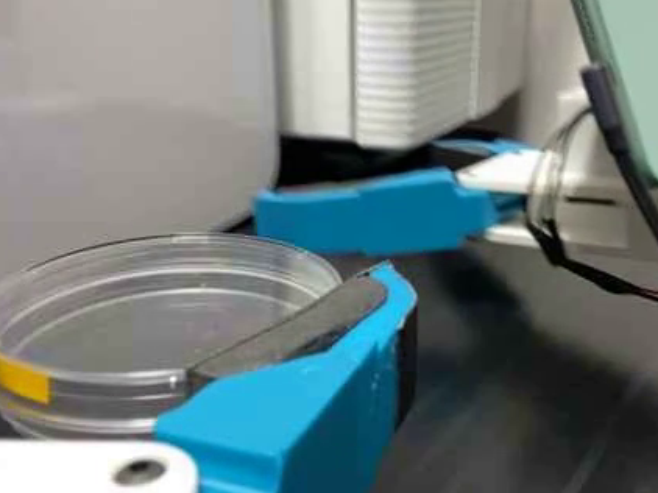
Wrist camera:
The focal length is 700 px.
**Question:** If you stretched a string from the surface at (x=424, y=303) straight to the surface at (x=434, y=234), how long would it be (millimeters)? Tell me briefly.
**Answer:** The straight-line distance between the surface at (x=424, y=303) and the surface at (x=434, y=234) is 38 mm.

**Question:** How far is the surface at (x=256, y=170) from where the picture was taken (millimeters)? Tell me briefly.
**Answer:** In this image, the depth of the surface at (x=256, y=170) is roughly 389 mm.

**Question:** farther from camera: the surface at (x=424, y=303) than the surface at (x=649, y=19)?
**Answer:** yes

